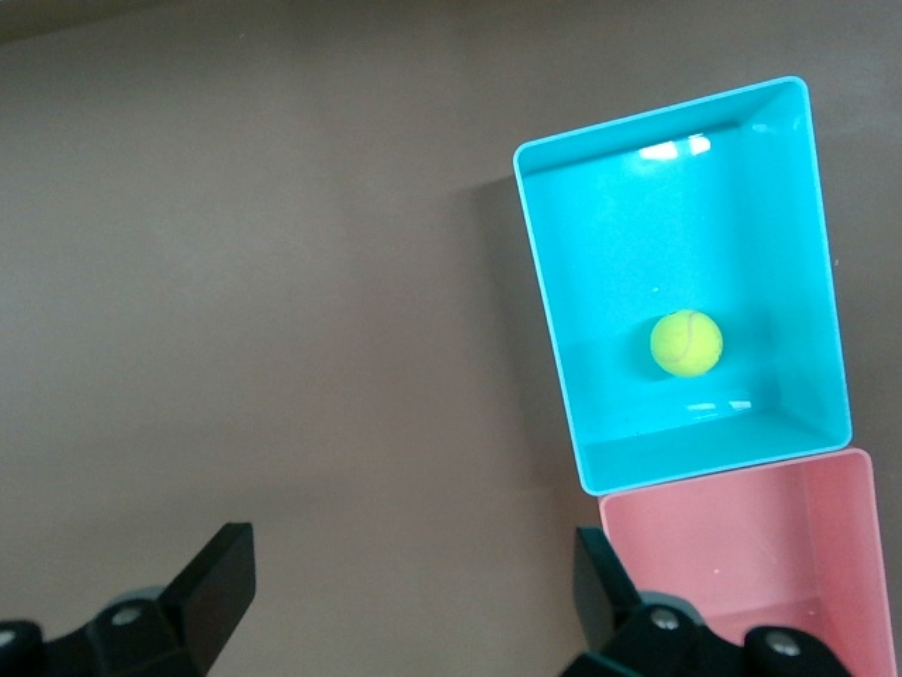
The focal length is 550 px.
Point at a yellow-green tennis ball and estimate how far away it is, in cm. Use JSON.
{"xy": [687, 342], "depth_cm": 51.6}
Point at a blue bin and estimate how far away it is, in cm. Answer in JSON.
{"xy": [687, 205], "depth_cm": 54.9}
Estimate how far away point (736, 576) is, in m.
0.603
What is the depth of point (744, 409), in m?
0.578
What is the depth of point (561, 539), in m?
0.609
